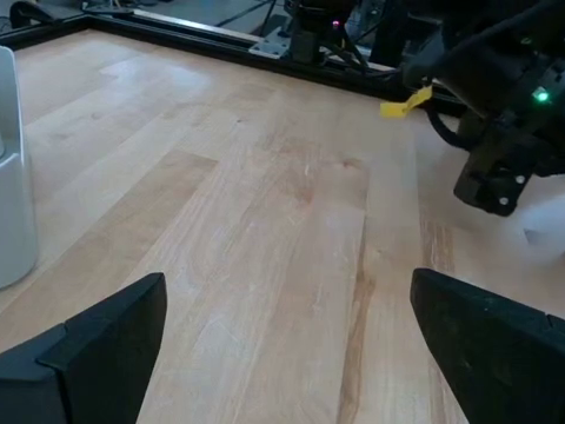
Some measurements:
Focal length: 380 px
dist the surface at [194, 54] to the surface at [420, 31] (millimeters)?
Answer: ~545 mm
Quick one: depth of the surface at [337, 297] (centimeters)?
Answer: ~26 cm
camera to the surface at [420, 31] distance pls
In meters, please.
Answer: ~0.87 m
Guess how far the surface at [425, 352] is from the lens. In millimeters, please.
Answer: ~236 mm
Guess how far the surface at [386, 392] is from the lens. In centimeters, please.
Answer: ~21 cm
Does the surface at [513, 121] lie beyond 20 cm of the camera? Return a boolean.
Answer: true
